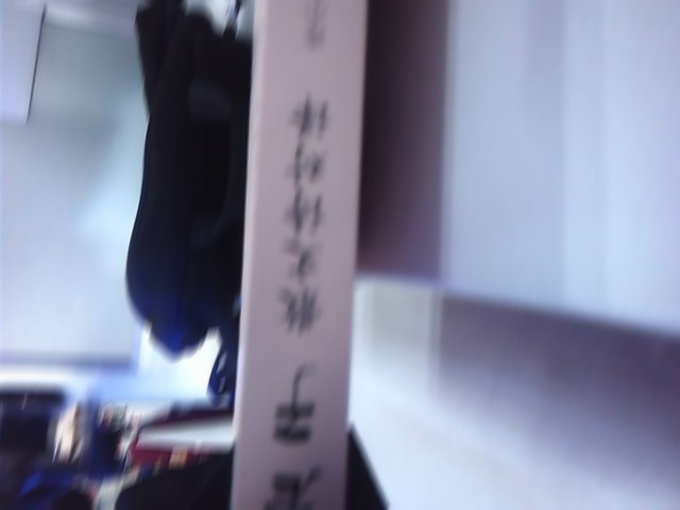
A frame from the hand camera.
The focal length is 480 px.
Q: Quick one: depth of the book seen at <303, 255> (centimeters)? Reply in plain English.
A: 7.1 cm from the camera.
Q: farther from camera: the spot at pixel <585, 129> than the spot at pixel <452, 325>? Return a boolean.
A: false
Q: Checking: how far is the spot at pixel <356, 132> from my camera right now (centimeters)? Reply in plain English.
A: Its depth is about 7.2 cm.
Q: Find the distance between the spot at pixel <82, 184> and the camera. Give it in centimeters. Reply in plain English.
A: Estimated at 77.5 cm.
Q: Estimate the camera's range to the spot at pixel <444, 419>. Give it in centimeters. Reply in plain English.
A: Around 19.5 cm.
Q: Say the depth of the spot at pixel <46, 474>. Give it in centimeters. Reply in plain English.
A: Close to 43.6 cm.
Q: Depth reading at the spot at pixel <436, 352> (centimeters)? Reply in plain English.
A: Maybe 20.3 cm.
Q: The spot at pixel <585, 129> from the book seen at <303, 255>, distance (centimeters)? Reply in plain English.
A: My estimate is 4.1 cm.
